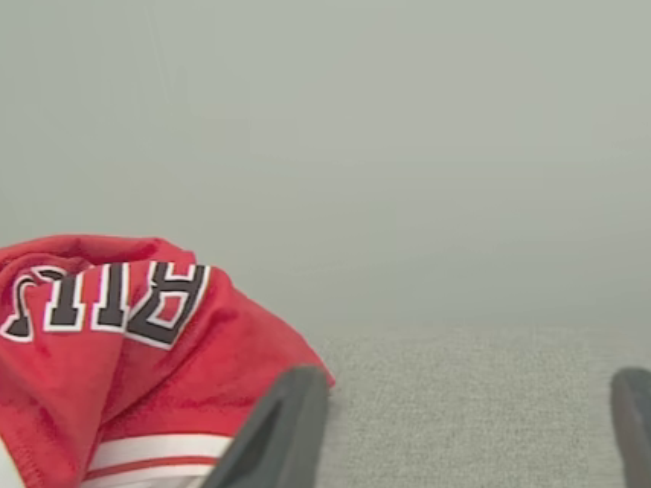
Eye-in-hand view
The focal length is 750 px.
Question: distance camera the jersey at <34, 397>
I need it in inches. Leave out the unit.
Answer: 10.7

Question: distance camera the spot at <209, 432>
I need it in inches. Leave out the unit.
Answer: 12.3

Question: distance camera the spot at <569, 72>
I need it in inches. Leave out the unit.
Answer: 25.5

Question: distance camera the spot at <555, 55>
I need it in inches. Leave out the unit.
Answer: 25.4

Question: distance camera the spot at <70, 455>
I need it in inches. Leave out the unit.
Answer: 10.8

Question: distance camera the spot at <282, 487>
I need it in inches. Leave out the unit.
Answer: 3.4

